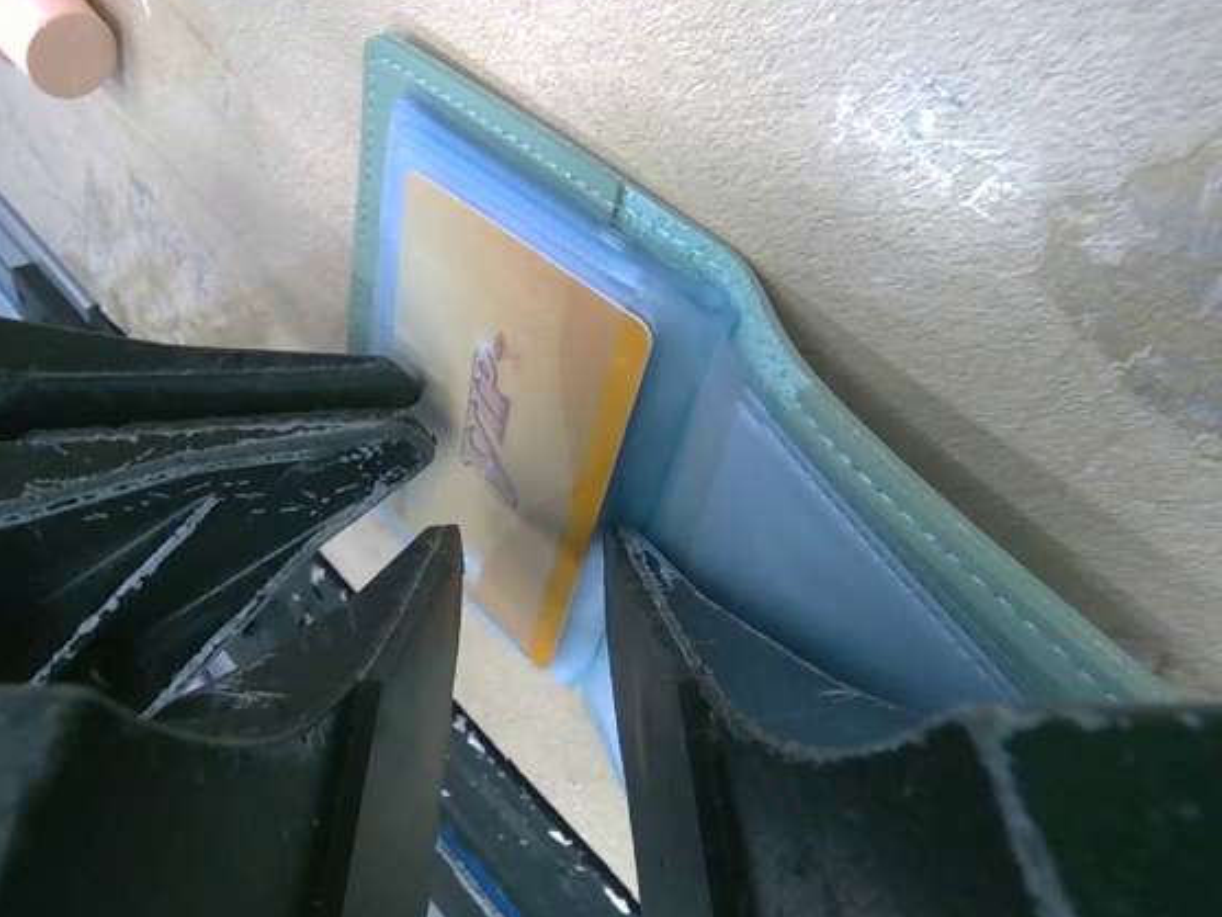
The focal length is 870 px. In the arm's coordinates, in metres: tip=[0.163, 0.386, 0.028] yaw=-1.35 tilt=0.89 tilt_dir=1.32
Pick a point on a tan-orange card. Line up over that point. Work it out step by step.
Tan-orange card: pixel (527, 360)
Where the gripper would land: (561, 527)
Error right in the image ~ -0.008 m
Error up in the image ~ 0.030 m
Image right, in the arm's axes = (cos(yaw), sin(yaw)) = (cos(-1.35), sin(-1.35)) = (0.219, -0.976)
Image up, in the arm's axes = (-sin(yaw), cos(yaw)) = (0.976, 0.219)
Move = error right * image right + error up * image up = -0.008 * (0.219, -0.976) + 0.030 * (0.976, 0.219) = (0.028, 0.014) m
Goal = tip + move = (0.163, 0.386) + (0.028, 0.014) = (0.191, 0.400) m
Distance to move = sqrt(0.028**2 + 0.014**2) = 0.031 m
Already lined up (within 0.02 m)? 0.031 >= 0.02, so no
